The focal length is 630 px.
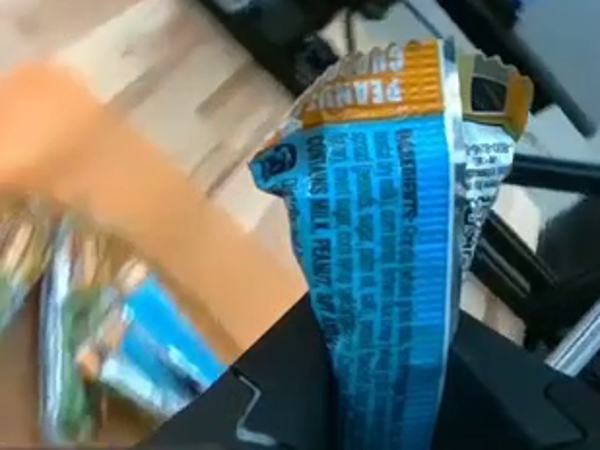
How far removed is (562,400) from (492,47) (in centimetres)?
77.7

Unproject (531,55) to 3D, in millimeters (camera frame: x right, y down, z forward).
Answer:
(283, -208, 755)

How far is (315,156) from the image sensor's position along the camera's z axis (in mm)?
75

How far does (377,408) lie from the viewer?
0.274 ft

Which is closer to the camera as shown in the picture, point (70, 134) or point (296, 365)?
point (296, 365)

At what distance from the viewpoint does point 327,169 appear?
0.07m

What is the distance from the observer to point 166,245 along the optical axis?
392 mm

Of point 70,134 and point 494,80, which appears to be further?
point 70,134

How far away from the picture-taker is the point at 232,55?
51.5 centimetres

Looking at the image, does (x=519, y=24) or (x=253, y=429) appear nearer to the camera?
(x=253, y=429)

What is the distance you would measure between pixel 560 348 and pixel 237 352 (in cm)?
31.2

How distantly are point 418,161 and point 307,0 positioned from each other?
0.46 m

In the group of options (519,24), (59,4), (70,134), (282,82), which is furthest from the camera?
(519,24)

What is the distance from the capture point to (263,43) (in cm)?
52.3

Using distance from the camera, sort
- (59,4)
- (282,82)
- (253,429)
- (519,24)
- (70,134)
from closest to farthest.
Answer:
(253,429)
(70,134)
(59,4)
(282,82)
(519,24)

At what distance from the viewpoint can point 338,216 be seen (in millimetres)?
75

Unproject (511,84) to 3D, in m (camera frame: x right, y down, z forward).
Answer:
(0.028, -0.018, 0.081)

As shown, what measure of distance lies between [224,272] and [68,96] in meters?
0.14

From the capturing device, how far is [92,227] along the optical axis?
1.110 feet

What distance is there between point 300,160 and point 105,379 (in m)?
0.26

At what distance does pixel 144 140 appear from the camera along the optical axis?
16.13 inches

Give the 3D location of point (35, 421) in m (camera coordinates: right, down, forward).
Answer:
(-0.126, 0.094, 0.305)
